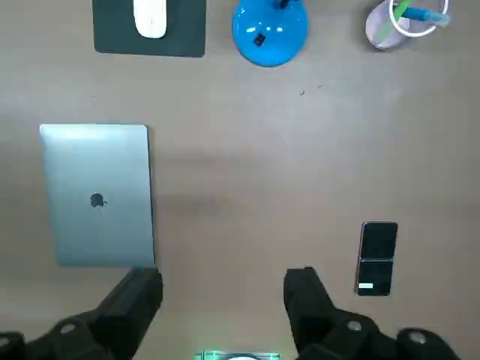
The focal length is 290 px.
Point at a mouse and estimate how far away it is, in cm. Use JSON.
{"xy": [148, 11], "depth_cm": 50.7}
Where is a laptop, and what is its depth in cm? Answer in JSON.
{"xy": [97, 166], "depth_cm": 58.3}
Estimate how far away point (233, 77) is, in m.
0.55
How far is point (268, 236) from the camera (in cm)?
61.5
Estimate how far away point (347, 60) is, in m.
0.55
